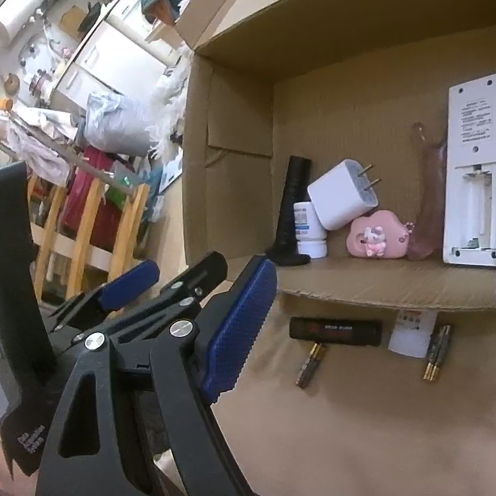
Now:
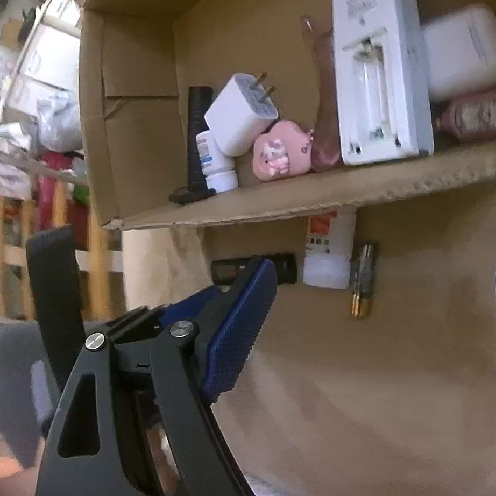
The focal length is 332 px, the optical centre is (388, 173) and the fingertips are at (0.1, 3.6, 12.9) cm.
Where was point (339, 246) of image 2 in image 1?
[426, 325]
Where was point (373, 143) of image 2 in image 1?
[470, 250]
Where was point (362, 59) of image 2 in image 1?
[469, 179]
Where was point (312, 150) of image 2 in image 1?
[409, 242]
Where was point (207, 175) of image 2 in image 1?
[300, 241]
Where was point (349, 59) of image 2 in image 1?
[459, 178]
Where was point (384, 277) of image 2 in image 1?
[456, 352]
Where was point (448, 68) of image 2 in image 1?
out of view
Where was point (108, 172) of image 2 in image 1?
[202, 216]
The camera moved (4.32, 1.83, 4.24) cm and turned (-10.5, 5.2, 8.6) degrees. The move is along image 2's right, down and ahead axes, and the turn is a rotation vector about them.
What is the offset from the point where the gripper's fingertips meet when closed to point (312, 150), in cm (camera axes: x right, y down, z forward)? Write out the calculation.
Same point in image 1: (409, 242)
Lens distortion: small
With the camera's turn undone = (409, 242) rotated by (10.5, -5.2, -8.6) degrees = (384, 179)
Shift in x = 384 - 312 = 72 px
Pixels from centre = 384 - 388 = -4 px
Depth = (focal length × move right - pixels from centre × move ahead) / shift = (332 × 4.32 - (-4) × 4.24) / 72 = (1434.24 - (-16.96)) / 72 = 1451.2 / 72 = 20.2 cm
Right of the camera = (x - centre x) × depth / focal length = (312 - 388) × 20.2 / 332 = -4.6 cm
Down from the camera = (y - centre y) × depth / focal length = (150 - 173) × 20.2 / 332 = -1.4 cm
Offset = (right, down, depth) - fingertips = (-4.6, -1.4, 20.2) - (0.1, 3.6, 12.9) = (-4.7, -5.0, 7.3) cm
Between the fingers? no
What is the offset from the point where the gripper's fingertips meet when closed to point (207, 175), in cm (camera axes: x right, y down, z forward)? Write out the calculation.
Same point in image 1: (300, 241)
Lens distortion: too large to triangulate
Estimated depth ≈ 21.8 cm
Right of the camera ≈ -13.3 cm
Down from the camera ≈ 0.1 cm
Offset = (right, down, depth) - fingertips = (-13.3, 0.1, 21.8) - (0.1, 3.6, 12.9) = (-13.4, -3.5, 8.9) cm
Between the fingers? no
